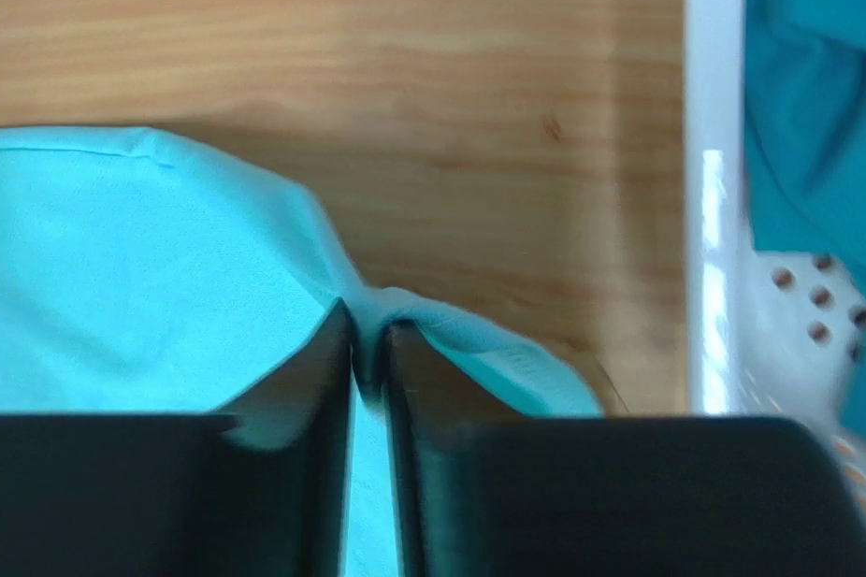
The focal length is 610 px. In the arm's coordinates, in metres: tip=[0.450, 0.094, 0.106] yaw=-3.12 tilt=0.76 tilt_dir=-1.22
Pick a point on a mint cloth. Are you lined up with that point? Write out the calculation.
Mint cloth: pixel (36, 268)
Where the gripper would land if lowered straight down: (440, 247)
Gap right in the picture ≈ -0.196 m
Gap up in the picture ≈ -0.019 m
Picture right, in the arm's axes = (cos(yaw), sin(yaw)) = (cos(-3.12), sin(-3.12)) = (-1.000, -0.022)
Picture up, in the arm's axes = (-sin(yaw), cos(yaw)) = (0.022, -1.000)
Move = gap right * picture right + gap up * picture up = -0.196 * (-1.000, -0.022) + (-0.019) * (0.022, -1.000) = (0.196, 0.023) m
New position = tip + move = (0.450, 0.094) + (0.196, 0.023) = (0.646, 0.117) m
Distance to move = sqrt(0.196^2 + 0.023^2) = 0.197 m
Lined up (within 0.02 m)? 0.197 >= 0.02, so no
